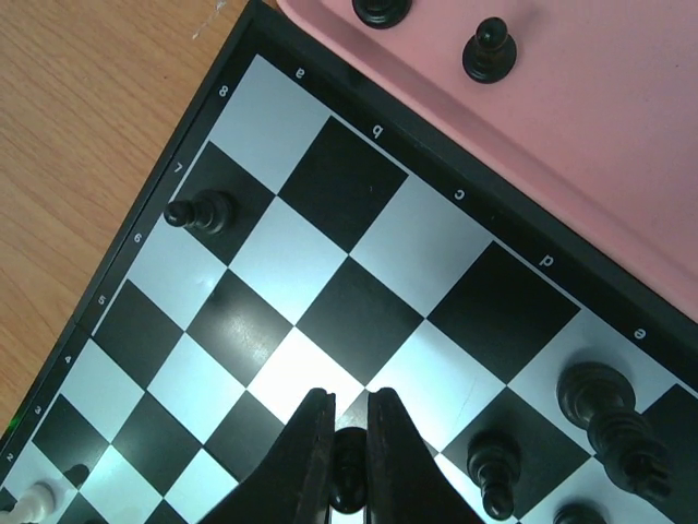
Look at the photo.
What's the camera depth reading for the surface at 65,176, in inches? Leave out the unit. 7.3
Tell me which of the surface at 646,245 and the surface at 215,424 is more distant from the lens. surface at 215,424
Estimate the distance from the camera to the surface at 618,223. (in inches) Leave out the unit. 5.0
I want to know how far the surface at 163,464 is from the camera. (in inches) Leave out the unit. 6.7
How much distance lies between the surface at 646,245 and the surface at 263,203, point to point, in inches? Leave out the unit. 4.7
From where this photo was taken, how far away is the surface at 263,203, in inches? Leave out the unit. 5.7
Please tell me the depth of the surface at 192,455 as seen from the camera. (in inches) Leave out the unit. 6.5
